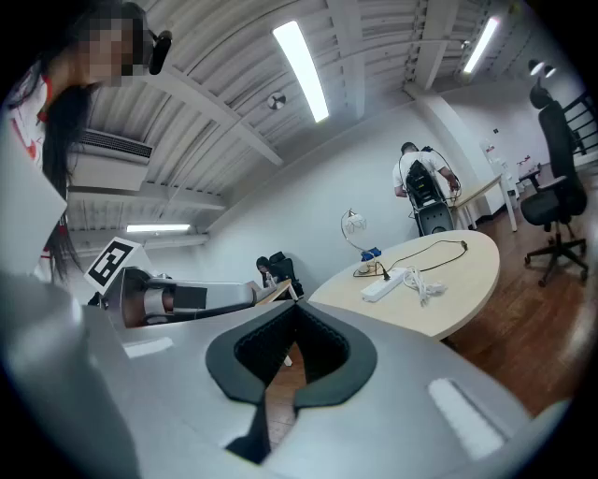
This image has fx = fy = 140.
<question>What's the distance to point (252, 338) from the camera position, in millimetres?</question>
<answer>Roughly 62mm.</answer>
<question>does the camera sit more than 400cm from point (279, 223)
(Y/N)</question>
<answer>N</answer>
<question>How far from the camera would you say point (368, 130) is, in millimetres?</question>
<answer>Roughly 1720mm.</answer>
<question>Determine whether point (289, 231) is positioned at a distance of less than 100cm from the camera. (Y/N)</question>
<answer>N</answer>
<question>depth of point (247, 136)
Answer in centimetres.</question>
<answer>About 148.8cm from the camera.</answer>
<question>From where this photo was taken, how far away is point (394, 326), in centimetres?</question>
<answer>Around 6.2cm.</answer>
